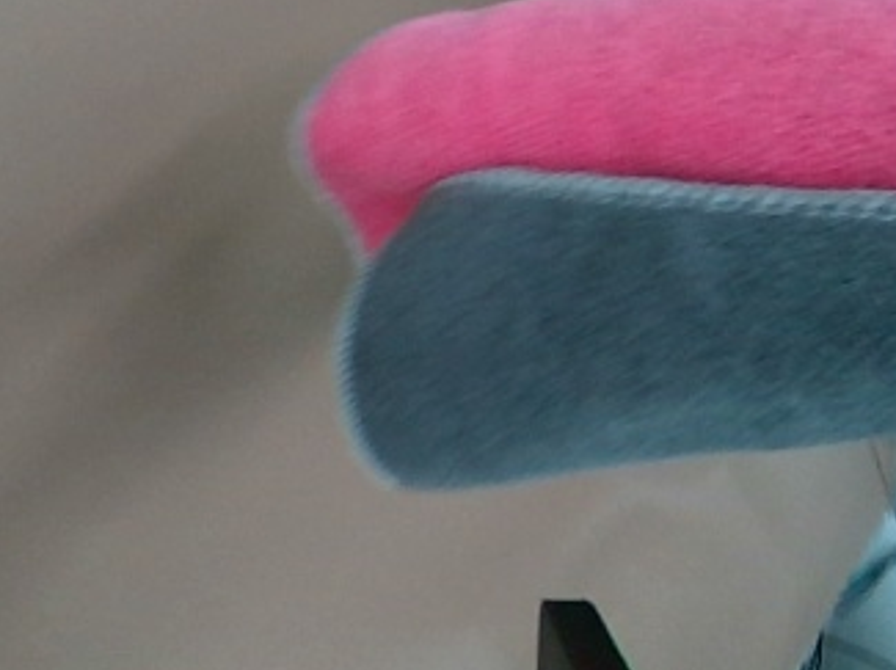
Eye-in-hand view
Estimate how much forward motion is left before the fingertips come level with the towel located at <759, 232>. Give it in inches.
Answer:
~4.9 in
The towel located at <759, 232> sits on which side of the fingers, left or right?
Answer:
Right
